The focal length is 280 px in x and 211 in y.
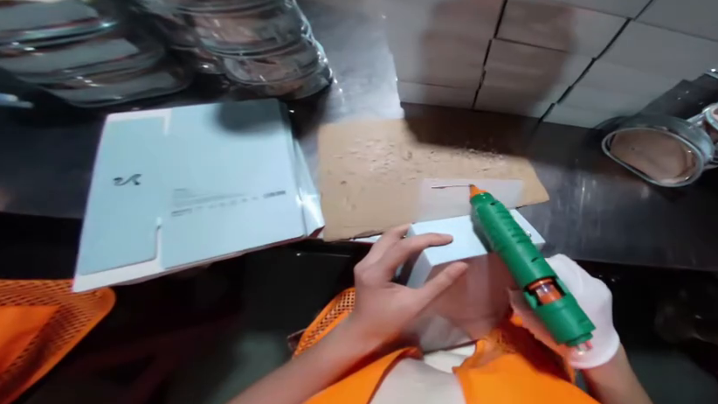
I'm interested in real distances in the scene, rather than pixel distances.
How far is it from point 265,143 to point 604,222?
0.542 meters

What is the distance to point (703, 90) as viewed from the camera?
0.439 meters

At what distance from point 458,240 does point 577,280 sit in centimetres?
11.9

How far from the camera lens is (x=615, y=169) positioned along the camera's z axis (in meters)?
0.374

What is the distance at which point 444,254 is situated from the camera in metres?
0.255

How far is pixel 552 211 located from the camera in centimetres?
37.2

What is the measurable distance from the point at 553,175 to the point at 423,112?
0.282 m

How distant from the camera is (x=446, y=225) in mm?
284

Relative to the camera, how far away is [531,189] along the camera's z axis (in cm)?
38.3

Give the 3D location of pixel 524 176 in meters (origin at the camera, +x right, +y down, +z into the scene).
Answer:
(0.254, -0.049, 0.395)

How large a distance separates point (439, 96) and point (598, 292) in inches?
17.26

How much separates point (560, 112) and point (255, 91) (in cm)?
53.7

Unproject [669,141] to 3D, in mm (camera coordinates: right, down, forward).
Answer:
(465, -114, 279)

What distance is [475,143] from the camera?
0.438 metres

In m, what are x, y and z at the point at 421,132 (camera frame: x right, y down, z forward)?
(0.098, -0.156, 0.467)

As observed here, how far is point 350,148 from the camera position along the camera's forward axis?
484 millimetres

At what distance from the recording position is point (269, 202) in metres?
0.433

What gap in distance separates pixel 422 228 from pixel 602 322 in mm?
194
